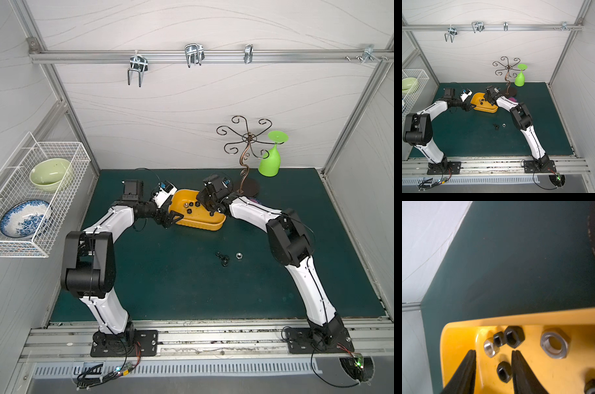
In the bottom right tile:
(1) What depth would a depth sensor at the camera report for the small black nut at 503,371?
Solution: About 148 millimeters.
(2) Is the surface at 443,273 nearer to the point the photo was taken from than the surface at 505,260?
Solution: No.
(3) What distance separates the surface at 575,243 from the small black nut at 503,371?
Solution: Around 158 millimeters.
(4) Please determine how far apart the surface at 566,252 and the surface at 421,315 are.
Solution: I'd say 606 millimeters.
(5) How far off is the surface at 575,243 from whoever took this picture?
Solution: The depth is 105 millimeters.
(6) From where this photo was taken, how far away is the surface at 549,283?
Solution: Somewhere near 119 millimeters.
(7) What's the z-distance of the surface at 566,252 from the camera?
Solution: 110 millimeters from the camera.
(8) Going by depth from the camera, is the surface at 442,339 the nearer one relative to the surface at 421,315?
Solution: Yes.
